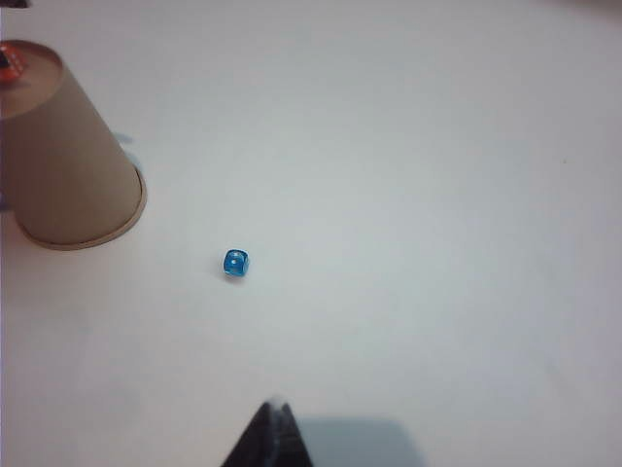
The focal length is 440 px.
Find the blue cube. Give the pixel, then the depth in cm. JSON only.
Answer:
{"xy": [236, 263], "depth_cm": 24.9}

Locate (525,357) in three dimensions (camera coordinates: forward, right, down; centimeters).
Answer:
(24.6, 11.6, 6.9)

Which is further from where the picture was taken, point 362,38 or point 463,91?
point 362,38

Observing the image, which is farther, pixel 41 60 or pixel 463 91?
pixel 463 91

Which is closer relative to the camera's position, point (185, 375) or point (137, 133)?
point (185, 375)

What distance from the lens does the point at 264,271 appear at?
0.857 ft

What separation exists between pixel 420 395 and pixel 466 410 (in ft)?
0.079

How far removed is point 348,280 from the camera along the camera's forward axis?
26.2cm

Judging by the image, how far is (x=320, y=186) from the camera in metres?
0.296

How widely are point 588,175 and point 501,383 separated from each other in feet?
0.566

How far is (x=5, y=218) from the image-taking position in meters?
0.268

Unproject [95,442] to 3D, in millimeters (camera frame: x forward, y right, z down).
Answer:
(211, -105, 100)

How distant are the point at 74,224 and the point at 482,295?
0.237 m

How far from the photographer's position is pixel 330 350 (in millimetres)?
240

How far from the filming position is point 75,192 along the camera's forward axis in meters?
0.229

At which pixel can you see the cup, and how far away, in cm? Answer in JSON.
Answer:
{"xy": [63, 165], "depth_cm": 21.6}

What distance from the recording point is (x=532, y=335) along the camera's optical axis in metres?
0.253

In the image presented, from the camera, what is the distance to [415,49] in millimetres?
374

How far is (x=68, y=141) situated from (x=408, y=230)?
195mm
